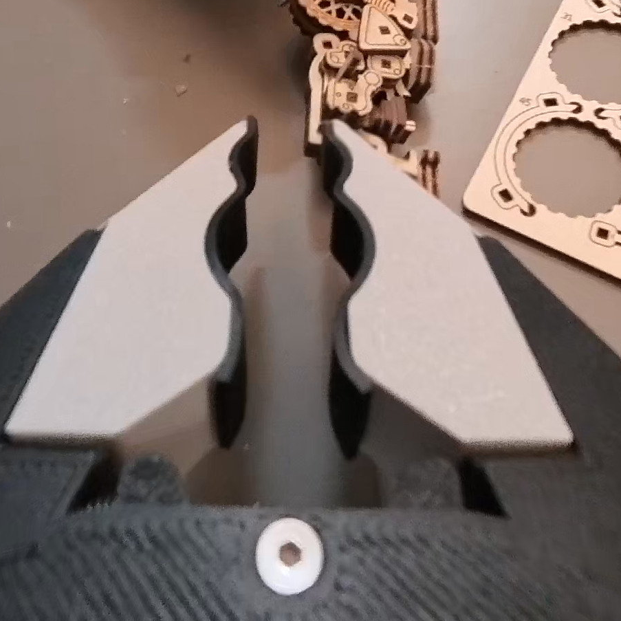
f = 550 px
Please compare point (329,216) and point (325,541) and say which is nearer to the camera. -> point (325,541)
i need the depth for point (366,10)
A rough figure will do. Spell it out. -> fifteen centimetres
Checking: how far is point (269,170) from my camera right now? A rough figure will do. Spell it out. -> eighteen centimetres
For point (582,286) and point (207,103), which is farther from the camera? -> point (207,103)
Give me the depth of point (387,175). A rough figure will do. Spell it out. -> eleven centimetres
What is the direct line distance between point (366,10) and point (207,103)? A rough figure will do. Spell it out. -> seven centimetres
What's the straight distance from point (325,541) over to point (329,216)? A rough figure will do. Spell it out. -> thirteen centimetres
